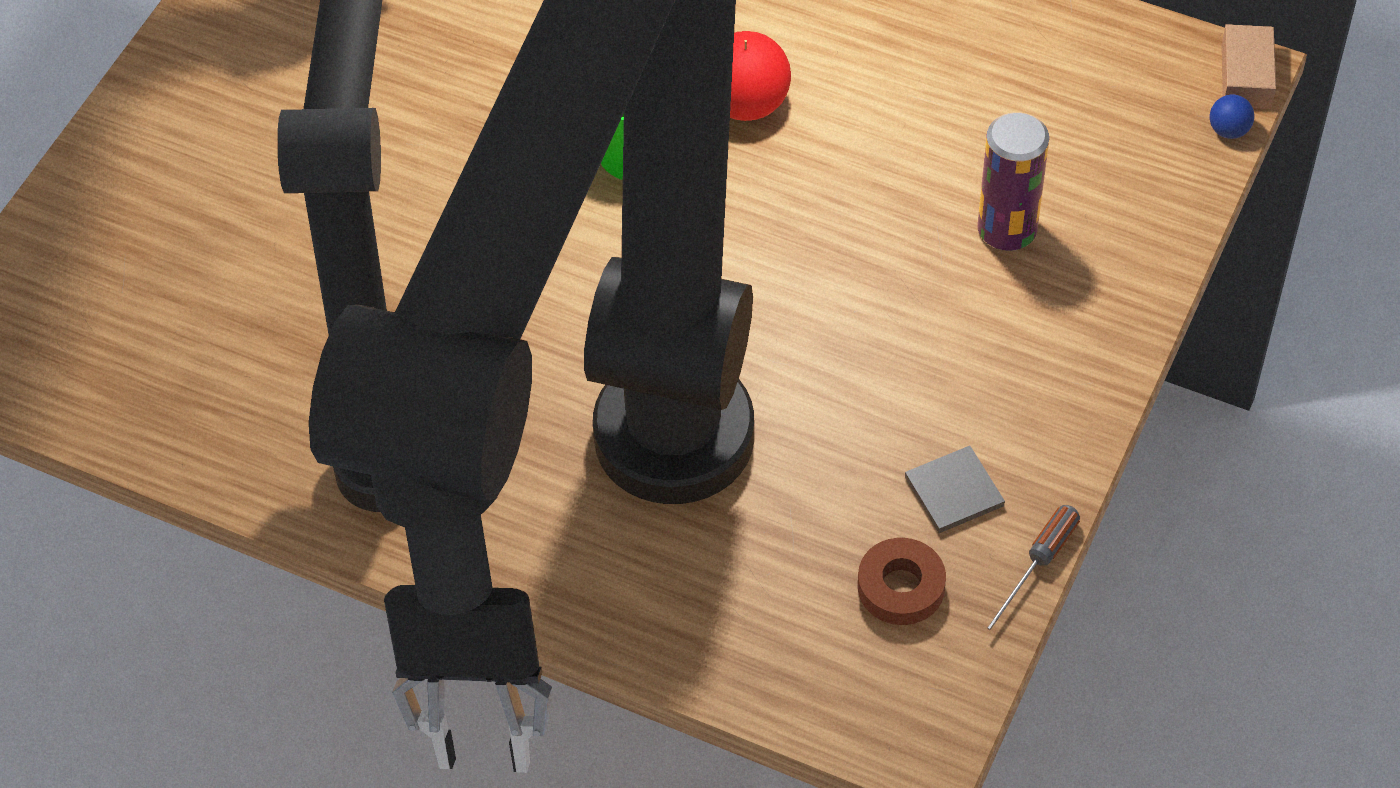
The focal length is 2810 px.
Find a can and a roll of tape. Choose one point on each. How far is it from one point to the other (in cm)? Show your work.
Can: pixel (1012, 181), depth: about 239.5 cm
Roll of tape: pixel (895, 601), depth: about 226.1 cm
Difference across the image: about 36.4 cm
Depth difference = 239.5 - 226.1 = 13.4 cm
Distance = sqrt(difference across the image^2 + depth difference^2) = sqrt(36.4^2 + 13.4^2) = 38.8 cm
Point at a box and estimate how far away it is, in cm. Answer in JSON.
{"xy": [1249, 64], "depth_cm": 255.7}
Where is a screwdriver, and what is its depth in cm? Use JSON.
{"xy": [1047, 545], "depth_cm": 228.7}
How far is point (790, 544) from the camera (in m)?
2.31
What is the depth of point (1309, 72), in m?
2.85
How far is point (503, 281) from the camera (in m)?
1.76
